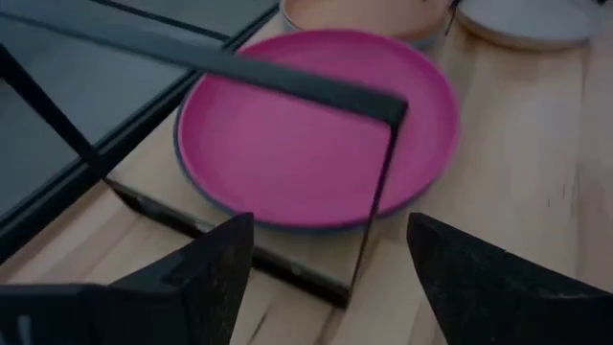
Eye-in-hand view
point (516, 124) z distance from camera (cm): 31.8
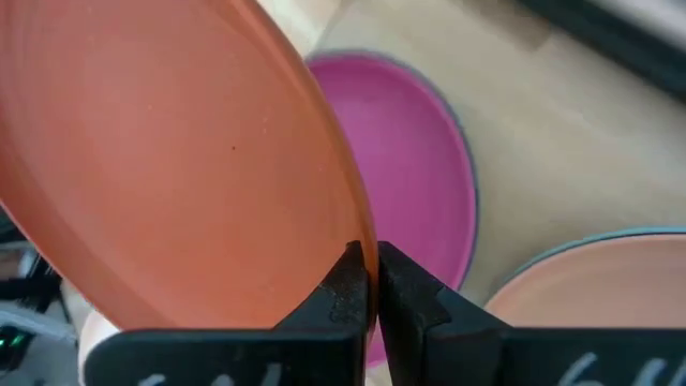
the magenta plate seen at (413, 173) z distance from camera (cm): 23.2
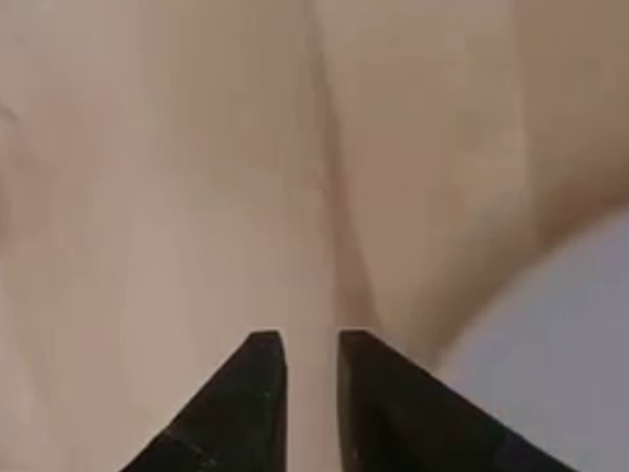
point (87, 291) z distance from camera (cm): 20.0
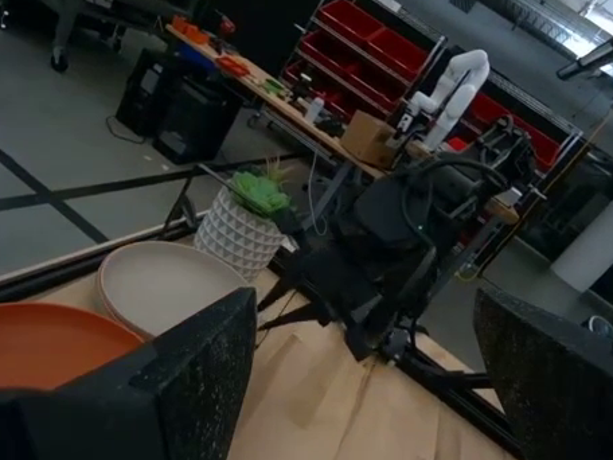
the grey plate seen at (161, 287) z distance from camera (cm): 55.7
